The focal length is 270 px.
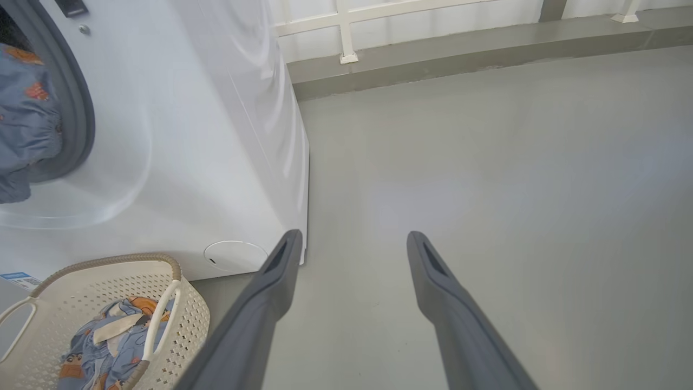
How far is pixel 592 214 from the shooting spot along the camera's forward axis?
484 millimetres

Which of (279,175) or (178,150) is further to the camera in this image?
(279,175)

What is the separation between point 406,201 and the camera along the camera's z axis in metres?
0.587

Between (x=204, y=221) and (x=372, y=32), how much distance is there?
3.296 ft

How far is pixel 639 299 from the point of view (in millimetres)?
370

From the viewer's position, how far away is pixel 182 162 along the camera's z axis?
305mm

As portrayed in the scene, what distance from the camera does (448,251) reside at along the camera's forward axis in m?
0.484

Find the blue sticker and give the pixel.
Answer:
(14,277)

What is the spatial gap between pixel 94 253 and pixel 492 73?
119.8 cm

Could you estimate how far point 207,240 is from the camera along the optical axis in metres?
0.414

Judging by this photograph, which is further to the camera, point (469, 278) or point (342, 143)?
point (342, 143)

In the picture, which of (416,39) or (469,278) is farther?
(416,39)

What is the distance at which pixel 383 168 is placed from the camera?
68.0 cm

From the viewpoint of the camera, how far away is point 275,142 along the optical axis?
0.426 meters

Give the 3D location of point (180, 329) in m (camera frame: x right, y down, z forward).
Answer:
(-0.231, 0.191, 0.368)

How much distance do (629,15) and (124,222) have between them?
1.575 meters

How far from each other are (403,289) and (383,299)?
38 millimetres

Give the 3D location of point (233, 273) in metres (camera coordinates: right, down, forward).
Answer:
(-0.206, 0.148, 0.495)
